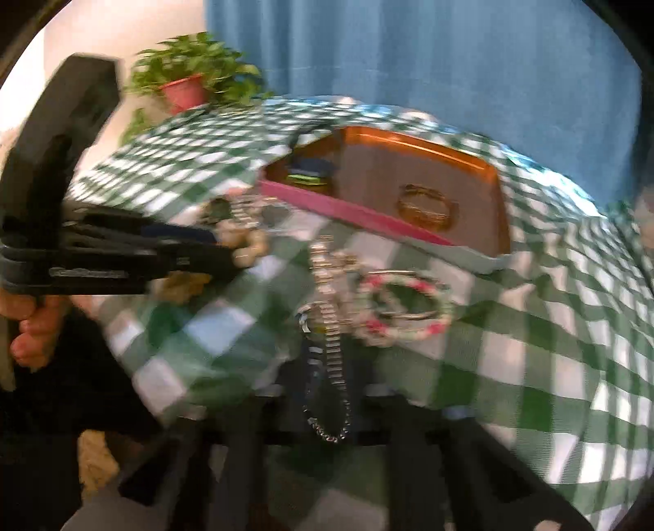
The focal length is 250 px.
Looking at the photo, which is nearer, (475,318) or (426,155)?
(475,318)

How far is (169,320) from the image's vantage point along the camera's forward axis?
13.7 centimetres

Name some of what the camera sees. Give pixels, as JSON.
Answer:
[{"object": "silver chain", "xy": [332, 368]}]

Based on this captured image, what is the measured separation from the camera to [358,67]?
453 millimetres

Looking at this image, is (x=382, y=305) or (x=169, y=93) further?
(x=169, y=93)

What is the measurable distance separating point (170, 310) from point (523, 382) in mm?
226

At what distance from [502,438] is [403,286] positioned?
0.114 meters

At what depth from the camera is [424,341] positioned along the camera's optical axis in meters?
0.131

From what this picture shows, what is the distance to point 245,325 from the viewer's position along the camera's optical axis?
0.138 m

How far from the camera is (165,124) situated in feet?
1.571

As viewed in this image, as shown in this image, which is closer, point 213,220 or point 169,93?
point 213,220

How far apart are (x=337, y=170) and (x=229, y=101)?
585 mm

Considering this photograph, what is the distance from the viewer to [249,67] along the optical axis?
19.34 inches

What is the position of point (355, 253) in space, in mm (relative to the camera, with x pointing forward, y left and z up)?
(176, -21, 17)

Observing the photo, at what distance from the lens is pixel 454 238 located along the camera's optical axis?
191mm

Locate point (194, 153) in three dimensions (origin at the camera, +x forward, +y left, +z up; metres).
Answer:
(0.339, 0.217, 0.205)

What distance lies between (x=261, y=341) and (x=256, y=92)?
715 mm

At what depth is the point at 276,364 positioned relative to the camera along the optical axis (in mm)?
122
